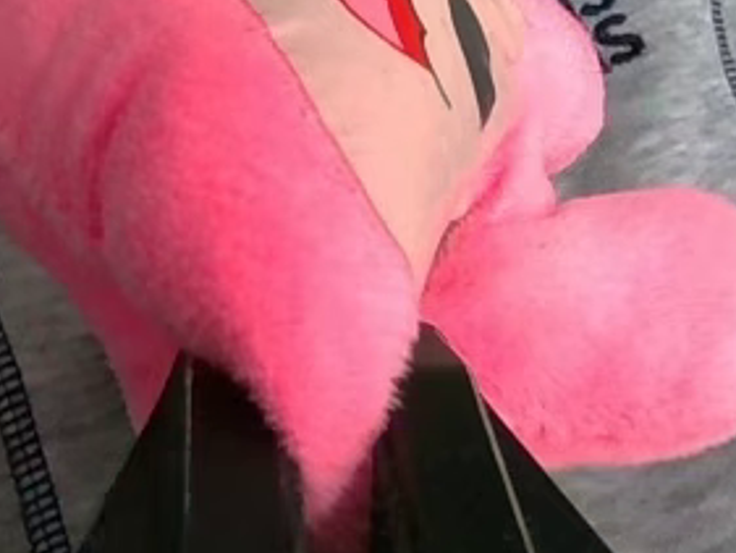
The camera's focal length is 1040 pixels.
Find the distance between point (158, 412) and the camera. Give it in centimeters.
The scene depth at point (158, 412) is 6.6 cm.
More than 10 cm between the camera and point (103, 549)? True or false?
false
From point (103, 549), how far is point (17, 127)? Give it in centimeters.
Point (103, 549) and point (17, 127) are 4.3 cm apart.
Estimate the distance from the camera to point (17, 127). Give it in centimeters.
The estimated depth of point (17, 127) from the camera is 8.9 cm.
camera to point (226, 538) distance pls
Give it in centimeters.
The z-distance from the camera to point (226, 538) is 6.0 cm.
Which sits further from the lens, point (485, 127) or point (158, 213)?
Of point (158, 213) and point (485, 127), the more distant from the viewpoint is point (485, 127).
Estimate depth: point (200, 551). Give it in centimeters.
Relative to the camera, point (200, 551) sits at a depth of 6.0 cm.
